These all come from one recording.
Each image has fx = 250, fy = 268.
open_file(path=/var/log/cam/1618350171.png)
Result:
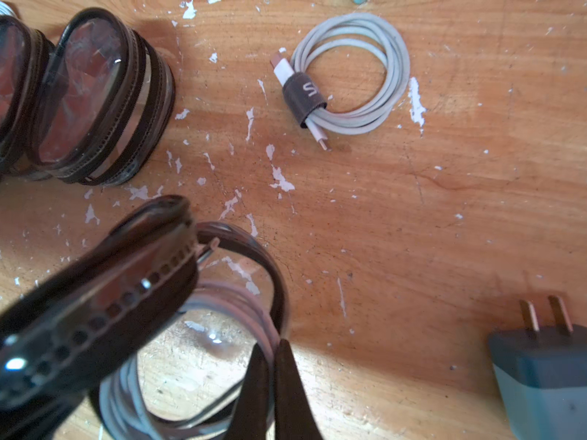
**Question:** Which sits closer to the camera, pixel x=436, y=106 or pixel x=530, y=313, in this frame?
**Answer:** pixel x=530, y=313

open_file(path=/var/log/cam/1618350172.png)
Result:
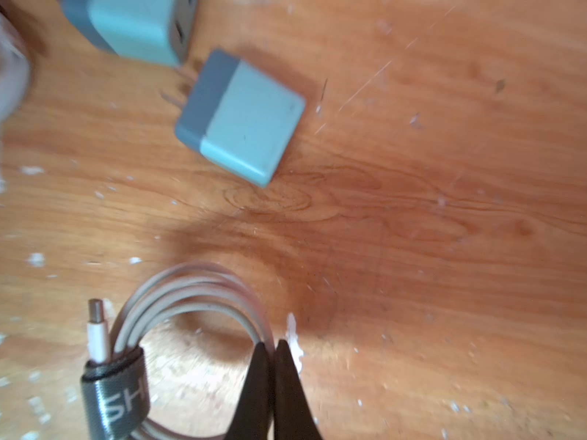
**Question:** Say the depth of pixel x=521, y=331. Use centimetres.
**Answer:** 14.9

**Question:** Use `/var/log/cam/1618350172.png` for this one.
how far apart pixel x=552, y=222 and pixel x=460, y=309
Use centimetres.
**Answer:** 6.8

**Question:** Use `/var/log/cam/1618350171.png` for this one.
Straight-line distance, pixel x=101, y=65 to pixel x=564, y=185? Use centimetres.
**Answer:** 27.5

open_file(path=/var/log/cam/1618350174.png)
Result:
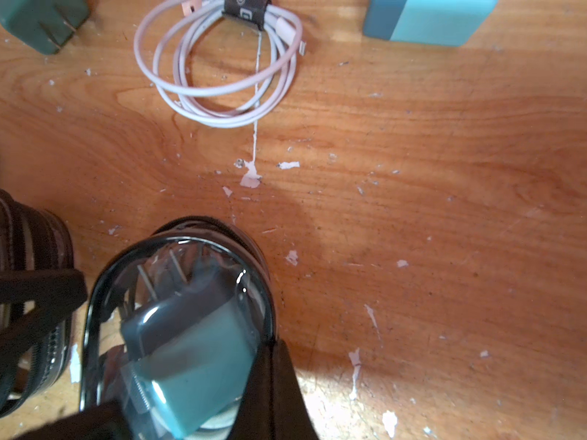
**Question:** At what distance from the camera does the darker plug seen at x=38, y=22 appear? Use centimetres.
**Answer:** 12.6

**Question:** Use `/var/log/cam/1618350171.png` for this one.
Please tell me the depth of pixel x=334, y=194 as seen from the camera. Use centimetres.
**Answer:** 15.4

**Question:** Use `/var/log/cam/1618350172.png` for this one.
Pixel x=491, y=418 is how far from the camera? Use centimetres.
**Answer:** 14.8

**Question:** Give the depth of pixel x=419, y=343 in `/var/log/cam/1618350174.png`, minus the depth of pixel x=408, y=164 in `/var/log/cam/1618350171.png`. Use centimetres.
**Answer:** -3.1

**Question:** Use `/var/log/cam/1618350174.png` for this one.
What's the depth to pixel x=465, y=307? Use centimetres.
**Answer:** 12.0

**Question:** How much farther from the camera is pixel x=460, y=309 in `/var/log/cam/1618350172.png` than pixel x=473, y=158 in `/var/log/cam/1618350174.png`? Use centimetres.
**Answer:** 2.2

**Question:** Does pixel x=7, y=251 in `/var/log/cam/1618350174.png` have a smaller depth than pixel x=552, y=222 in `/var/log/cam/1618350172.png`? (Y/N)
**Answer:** Y

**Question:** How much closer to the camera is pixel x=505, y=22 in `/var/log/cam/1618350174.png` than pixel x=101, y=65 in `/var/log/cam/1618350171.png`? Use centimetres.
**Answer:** 2.3

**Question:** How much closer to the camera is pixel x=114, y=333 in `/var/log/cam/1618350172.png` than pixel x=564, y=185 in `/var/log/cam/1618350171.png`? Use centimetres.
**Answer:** 5.0

